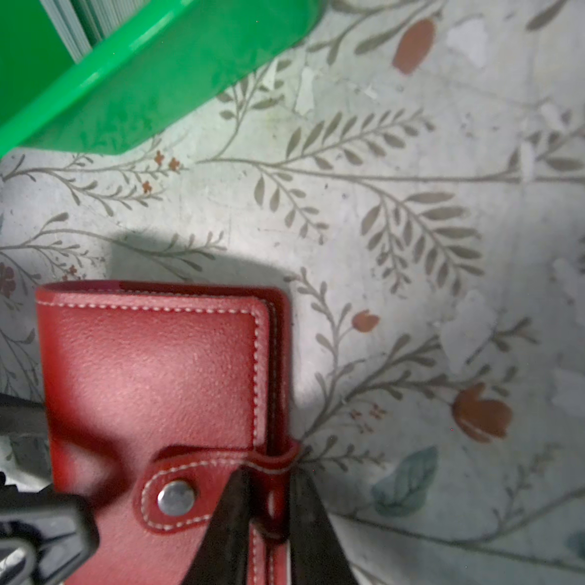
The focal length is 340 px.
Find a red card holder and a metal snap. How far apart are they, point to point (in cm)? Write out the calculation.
Red card holder: at (166, 361), depth ≈ 9.2 cm
Metal snap: at (176, 497), depth ≈ 9.3 cm
Difference across the image ≈ 3.5 cm
Depth difference = 9.3 - 9.2 = 0.1 cm
Total distance = √(difference across the image² + depth difference²) = √(3.5² + 0.1²) = 3.5 cm
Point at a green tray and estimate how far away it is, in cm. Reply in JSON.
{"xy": [223, 47], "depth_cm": 7.5}
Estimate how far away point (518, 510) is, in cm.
7.8
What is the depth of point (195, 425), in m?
0.094
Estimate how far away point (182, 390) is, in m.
0.093
